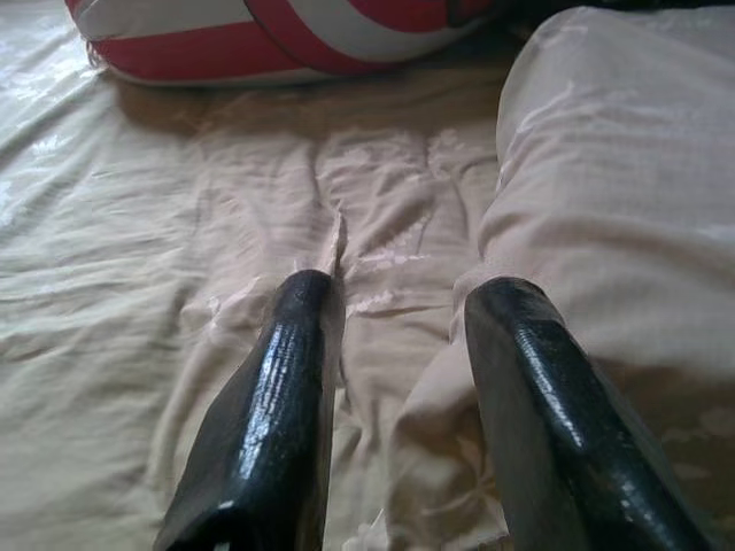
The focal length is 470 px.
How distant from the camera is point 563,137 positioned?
382mm

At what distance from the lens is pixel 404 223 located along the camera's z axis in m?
0.473

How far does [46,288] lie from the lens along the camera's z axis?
414 mm

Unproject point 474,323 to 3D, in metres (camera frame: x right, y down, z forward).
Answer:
(0.021, 0.010, 0.099)

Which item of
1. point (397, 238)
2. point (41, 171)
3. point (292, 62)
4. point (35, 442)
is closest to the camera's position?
point (35, 442)

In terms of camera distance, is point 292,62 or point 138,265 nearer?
point 138,265

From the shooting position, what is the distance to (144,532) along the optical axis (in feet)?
0.909

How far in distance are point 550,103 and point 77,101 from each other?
25.88 inches

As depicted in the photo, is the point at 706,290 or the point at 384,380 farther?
the point at 384,380

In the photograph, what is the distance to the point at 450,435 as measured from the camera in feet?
0.852

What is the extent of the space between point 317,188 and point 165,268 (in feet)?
0.607

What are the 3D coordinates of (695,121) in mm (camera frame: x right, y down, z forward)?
(264, -128, 376)

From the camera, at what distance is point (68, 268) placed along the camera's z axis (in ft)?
1.421

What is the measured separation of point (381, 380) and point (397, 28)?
0.484 m

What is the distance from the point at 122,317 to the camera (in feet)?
1.270

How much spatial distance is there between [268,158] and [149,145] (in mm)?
166

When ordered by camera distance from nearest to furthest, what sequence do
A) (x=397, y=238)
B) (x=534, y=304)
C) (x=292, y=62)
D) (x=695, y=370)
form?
(x=534, y=304) < (x=695, y=370) < (x=397, y=238) < (x=292, y=62)

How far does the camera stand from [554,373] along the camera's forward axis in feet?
0.217

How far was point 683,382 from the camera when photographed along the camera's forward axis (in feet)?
0.704

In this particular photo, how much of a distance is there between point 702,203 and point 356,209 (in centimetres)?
30.6

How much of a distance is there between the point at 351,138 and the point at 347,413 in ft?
1.246

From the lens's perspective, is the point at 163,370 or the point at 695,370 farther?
the point at 163,370

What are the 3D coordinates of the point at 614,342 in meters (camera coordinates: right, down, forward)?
(0.117, 0.033, 0.224)
